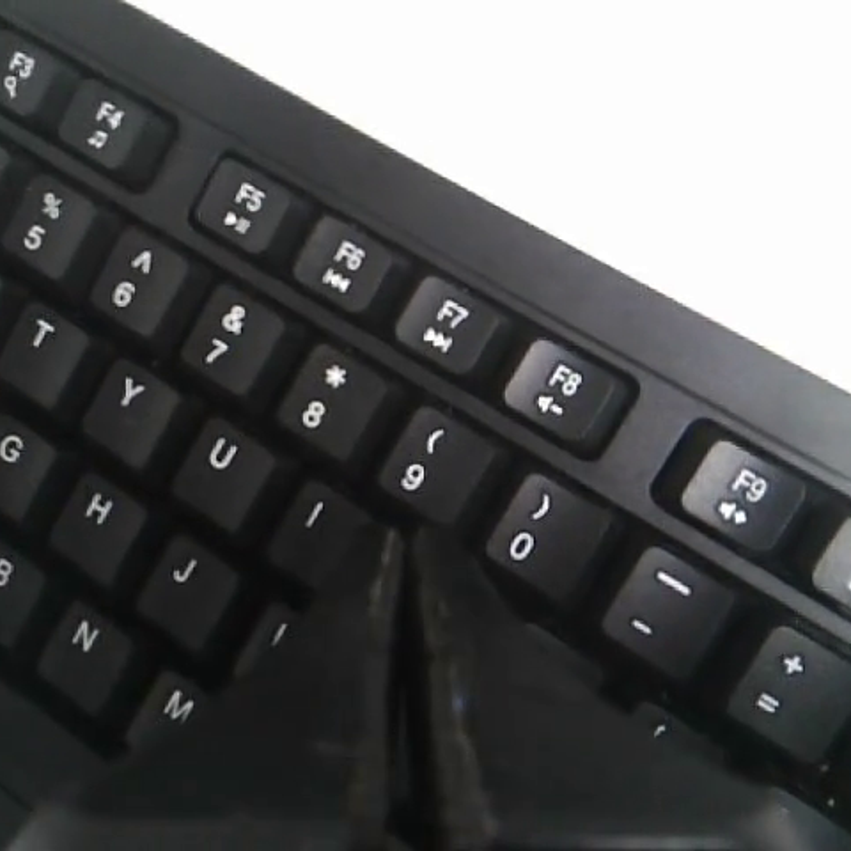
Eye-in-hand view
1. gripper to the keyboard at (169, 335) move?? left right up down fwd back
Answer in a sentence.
Your fingertips get to the keyboard at (169, 335) if you move the hand 38mm to the left, 32mm up and 38mm forward.
